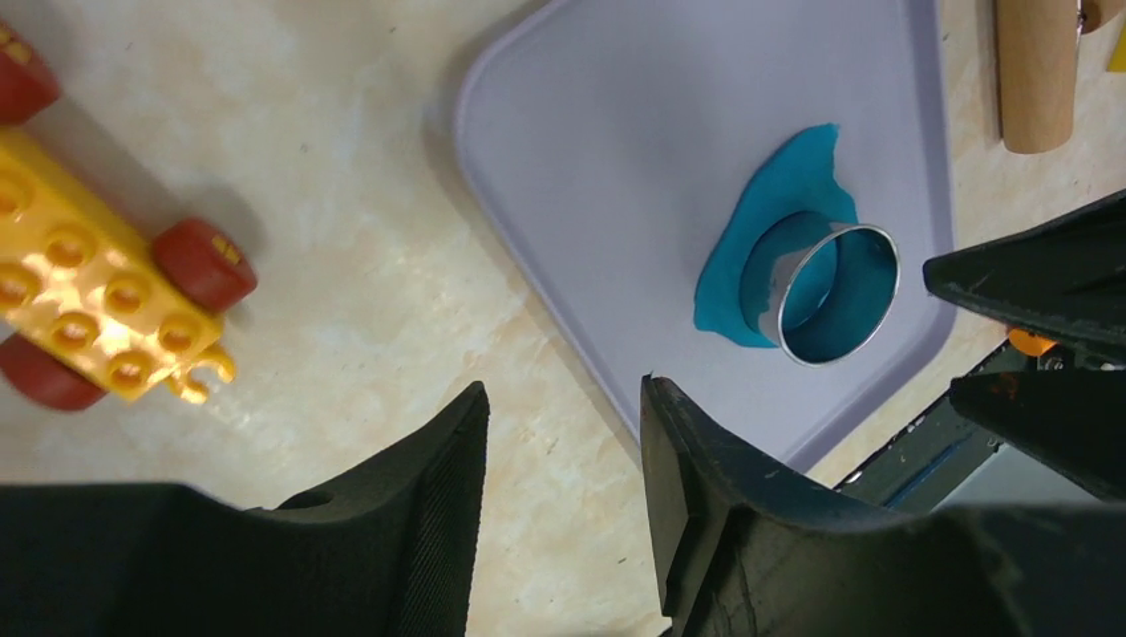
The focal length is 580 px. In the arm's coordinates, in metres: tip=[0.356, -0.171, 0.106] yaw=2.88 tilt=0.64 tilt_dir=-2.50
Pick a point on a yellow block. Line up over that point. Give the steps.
Yellow block: at (92, 301)
Where the gripper would land: (476, 290)
Offset right in the picture ≈ -0.110 m
Offset up in the picture ≈ 0.022 m
Picture right, in the arm's axes = (cos(yaw), sin(yaw)) = (cos(2.88), sin(2.88)) = (-0.966, 0.259)
Picture up, in the arm's axes = (-sin(yaw), cos(yaw)) = (-0.259, -0.966)
Move = offset right × picture right + offset up × picture up = -0.110 × (-0.966, 0.259) + 0.022 × (-0.259, -0.966) = (0.101, -0.050) m
Target = tip + move = (0.356, -0.171) + (0.101, -0.050) = (0.457, -0.221) m
Length of the move = √(0.101² + (-0.050)²) = 0.113 m
Already lined up (within 0.02 m)? 0.113 ≥ 0.02, so no
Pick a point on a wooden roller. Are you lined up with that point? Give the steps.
Wooden roller: at (1037, 118)
Where the gripper would land: (476, 290)
Offset right in the picture ≈ 0.311 m
Offset up in the picture ≈ 0.061 m
Picture right, in the arm's axes = (cos(yaw), sin(yaw)) = (cos(2.88), sin(2.88)) = (-0.966, 0.259)
Picture up, in the arm's axes = (-sin(yaw), cos(yaw)) = (-0.259, -0.966)
Move = offset right × picture right + offset up × picture up = 0.311 × (-0.966, 0.259) + 0.061 × (-0.259, -0.966) = (-0.316, 0.022) m
Target = tip + move = (0.356, -0.171) + (-0.316, 0.022) = (0.040, -0.149) m
Length of the move = √((-0.316)² + 0.022²) = 0.317 m
Lined up (within 0.02 m)? 0.317 ≥ 0.02, so no
